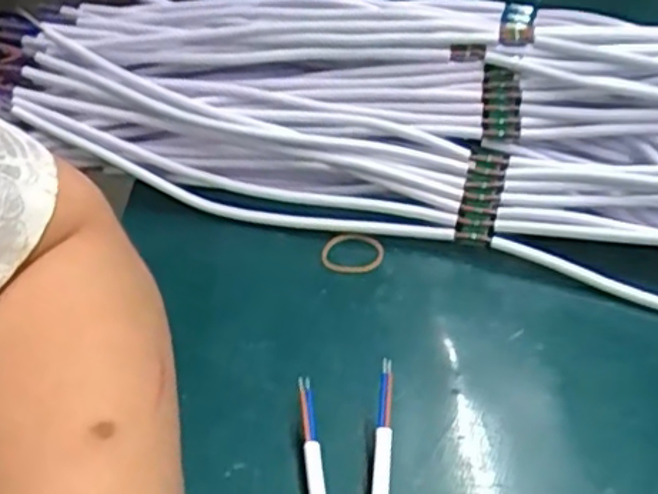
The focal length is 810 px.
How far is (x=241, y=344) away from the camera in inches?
14.50

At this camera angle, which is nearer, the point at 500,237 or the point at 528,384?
the point at 528,384

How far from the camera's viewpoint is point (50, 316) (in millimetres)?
269

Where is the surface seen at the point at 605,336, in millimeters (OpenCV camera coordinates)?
(126, 40, 370)

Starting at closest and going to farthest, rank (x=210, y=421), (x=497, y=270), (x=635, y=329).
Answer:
(x=210, y=421), (x=635, y=329), (x=497, y=270)

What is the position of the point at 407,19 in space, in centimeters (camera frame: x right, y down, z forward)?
(4.6, -13.3, 47.5)

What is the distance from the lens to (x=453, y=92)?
459 millimetres

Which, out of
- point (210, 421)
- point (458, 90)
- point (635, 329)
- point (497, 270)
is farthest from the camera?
point (458, 90)

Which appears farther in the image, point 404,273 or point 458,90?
point 458,90

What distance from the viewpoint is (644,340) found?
369 millimetres

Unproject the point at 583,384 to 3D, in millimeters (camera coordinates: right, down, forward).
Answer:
(109, 59, 349)

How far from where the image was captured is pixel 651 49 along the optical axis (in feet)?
1.446

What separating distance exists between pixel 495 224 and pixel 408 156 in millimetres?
60

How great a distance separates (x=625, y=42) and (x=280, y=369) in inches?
10.40

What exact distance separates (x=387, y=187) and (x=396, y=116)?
0.047 m

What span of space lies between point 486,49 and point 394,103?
5.8 centimetres

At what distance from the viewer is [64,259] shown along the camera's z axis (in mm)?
284

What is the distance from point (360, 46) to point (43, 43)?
0.191m

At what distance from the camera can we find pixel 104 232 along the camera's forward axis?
30.2 cm

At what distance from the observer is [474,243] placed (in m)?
0.424

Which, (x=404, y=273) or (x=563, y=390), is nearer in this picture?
(x=563, y=390)

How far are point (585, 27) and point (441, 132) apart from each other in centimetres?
10.0

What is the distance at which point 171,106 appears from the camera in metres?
0.458
